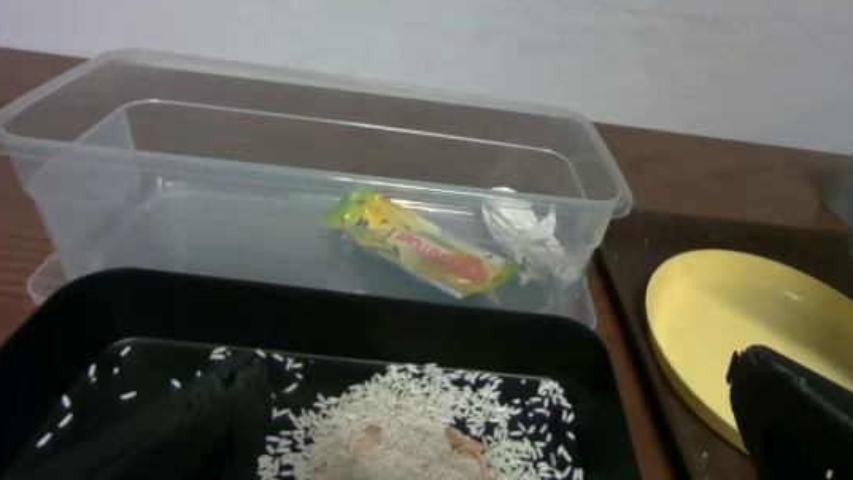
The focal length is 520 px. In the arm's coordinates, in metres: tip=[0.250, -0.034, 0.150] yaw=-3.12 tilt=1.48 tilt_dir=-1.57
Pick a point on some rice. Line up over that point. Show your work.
Rice: at (413, 409)
Going straight down, the gripper lands: below the picture
Offset right in the picture ~ -0.010 m
Offset up in the picture ~ 0.102 m
Picture right, in the arm's axes = (cos(yaw), sin(yaw)) = (cos(-3.12), sin(-3.12)) = (-1.000, -0.022)
Picture up, in the arm's axes = (-sin(yaw), cos(yaw)) = (0.022, -1.000)
Move = offset right * picture right + offset up * picture up = -0.010 * (-1.000, -0.022) + 0.102 * (0.022, -1.000) = (0.012, -0.102) m
Target = tip + move = (0.250, -0.034) + (0.012, -0.102) = (0.262, -0.136) m
Length of the move = sqrt(0.012**2 + (-0.102)**2) = 0.103 m
Already lined up (within 0.02 m)? 0.103 >= 0.02, so no
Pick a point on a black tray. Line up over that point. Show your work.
Black tray: at (302, 304)
Going straight down, the gripper lands: below the picture
Offset right in the picture ~ -0.075 m
Offset up in the picture ~ 0.133 m
Picture right, in the arm's axes = (cos(yaw), sin(yaw)) = (cos(-3.12), sin(-3.12)) = (-1.000, -0.022)
Picture up, in the arm's axes = (-sin(yaw), cos(yaw)) = (0.022, -1.000)
Move = offset right * picture right + offset up * picture up = -0.075 * (-1.000, -0.022) + 0.133 * (0.022, -1.000) = (0.078, -0.131) m
Target = tip + move = (0.250, -0.034) + (0.078, -0.131) = (0.328, -0.165) m
Length of the move = sqrt(0.078**2 + (-0.131)**2) = 0.152 m
Already lined up (within 0.02 m)? 0.152 >= 0.02, so no
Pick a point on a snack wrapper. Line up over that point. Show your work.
Snack wrapper: at (421, 240)
Going straight down, the gripper lands: below the picture
Offset right in the picture ~ -0.021 m
Offset up in the picture ~ 0.157 m
Picture right, in the arm's axes = (cos(yaw), sin(yaw)) = (cos(-3.12), sin(-3.12)) = (-1.000, -0.022)
Picture up, in the arm's axes = (-sin(yaw), cos(yaw)) = (0.022, -1.000)
Move = offset right * picture right + offset up * picture up = -0.021 * (-1.000, -0.022) + 0.157 * (0.022, -1.000) = (0.024, -0.157) m
Target = tip + move = (0.250, -0.034) + (0.024, -0.157) = (0.274, -0.191) m
Length of the move = sqrt(0.024**2 + (-0.157)**2) = 0.159 m
Already lined up (within 0.02 m)? 0.159 >= 0.02, so no
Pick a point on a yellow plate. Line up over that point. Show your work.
Yellow plate: at (780, 323)
Going straight down, the gripper lands: below the picture
Offset right in the picture ~ 0.241 m
Offset up in the picture ~ 0.205 m
Picture right, in the arm's axes = (cos(yaw), sin(yaw)) = (cos(-3.12), sin(-3.12)) = (-1.000, -0.022)
Picture up, in the arm's axes = (-sin(yaw), cos(yaw)) = (0.022, -1.000)
Move = offset right * picture right + offset up * picture up = 0.241 * (-1.000, -0.022) + 0.205 * (0.022, -1.000) = (-0.236, -0.210) m
Target = tip + move = (0.250, -0.034) + (-0.236, -0.210) = (0.014, -0.244) m
Length of the move = sqrt((-0.236)**2 + (-0.210)**2) = 0.316 m
Already lined up (within 0.02 m)? 0.316 >= 0.02, so no
